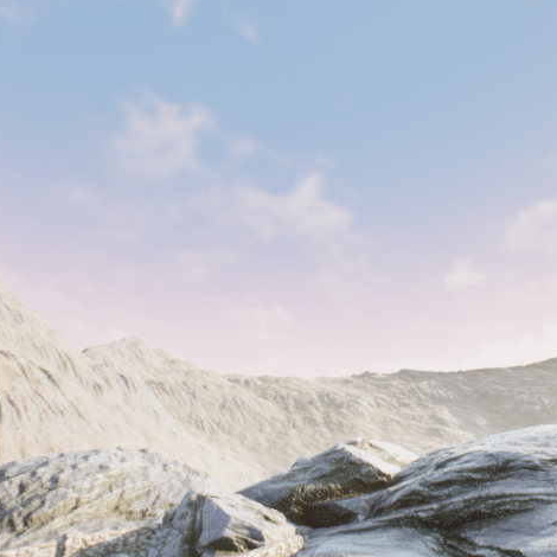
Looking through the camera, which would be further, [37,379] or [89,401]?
[89,401]

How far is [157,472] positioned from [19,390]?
39.9 m

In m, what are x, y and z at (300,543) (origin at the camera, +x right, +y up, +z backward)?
(1.00, -11.50, -15.40)

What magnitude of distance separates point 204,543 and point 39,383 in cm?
5863

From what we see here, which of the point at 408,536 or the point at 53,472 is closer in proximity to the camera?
the point at 408,536

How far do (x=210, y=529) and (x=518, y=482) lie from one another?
12693 millimetres

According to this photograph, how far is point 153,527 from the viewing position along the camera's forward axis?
19.9 metres

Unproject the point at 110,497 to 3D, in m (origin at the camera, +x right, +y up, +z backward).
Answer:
(-10.59, -14.16, -24.36)

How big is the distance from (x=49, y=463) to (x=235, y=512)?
60.6ft

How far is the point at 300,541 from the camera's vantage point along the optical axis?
15441 mm

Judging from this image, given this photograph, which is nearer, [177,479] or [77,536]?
[77,536]

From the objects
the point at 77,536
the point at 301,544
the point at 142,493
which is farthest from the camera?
the point at 142,493

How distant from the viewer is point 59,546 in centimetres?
1746

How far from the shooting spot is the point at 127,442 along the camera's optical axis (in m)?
63.6

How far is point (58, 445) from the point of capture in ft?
169

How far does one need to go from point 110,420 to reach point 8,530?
50832 millimetres

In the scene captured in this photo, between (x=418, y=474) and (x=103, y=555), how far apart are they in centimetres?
1595

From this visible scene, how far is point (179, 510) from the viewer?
17.9 meters

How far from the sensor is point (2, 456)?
4475 cm

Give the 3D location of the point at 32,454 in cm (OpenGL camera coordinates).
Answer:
(-2918, -2147, -4708)

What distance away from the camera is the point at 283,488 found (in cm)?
1928

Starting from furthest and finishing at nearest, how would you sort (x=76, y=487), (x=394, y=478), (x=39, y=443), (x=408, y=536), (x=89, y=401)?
(x=89, y=401), (x=39, y=443), (x=76, y=487), (x=394, y=478), (x=408, y=536)

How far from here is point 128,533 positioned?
19137mm
